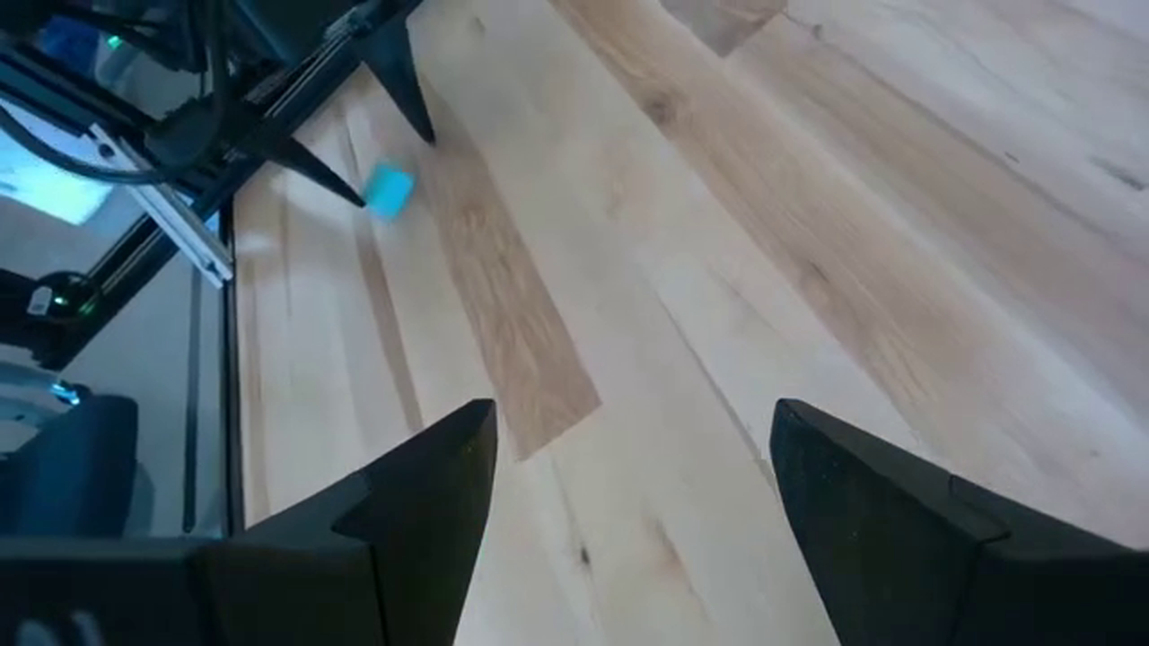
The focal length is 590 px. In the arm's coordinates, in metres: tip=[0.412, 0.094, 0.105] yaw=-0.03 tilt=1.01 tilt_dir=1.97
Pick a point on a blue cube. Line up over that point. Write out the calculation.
Blue cube: at (388, 189)
Spot straight below the gripper: (798, 524)
Error right in the picture ≈ -0.217 m
Error up in the picture ≈ 0.230 m
Picture right, in the arm's axes = (cos(yaw), sin(yaw)) = (cos(-0.03), sin(-0.03)) = (1.000, -0.030)
Picture up, in the arm's axes = (-sin(yaw), cos(yaw)) = (0.030, 1.000)
Move = error right × picture right + error up × picture up = -0.217 × (1.000, -0.030) + 0.230 × (0.030, 1.000) = (-0.210, 0.237) m
Target = tip + move = (0.412, 0.094) + (-0.210, 0.237) = (0.202, 0.331) m
Distance to move = √((-0.210)² + 0.237²) = 0.317 m
Already lined up (within 0.02 m)? 0.317 ≥ 0.02, so no
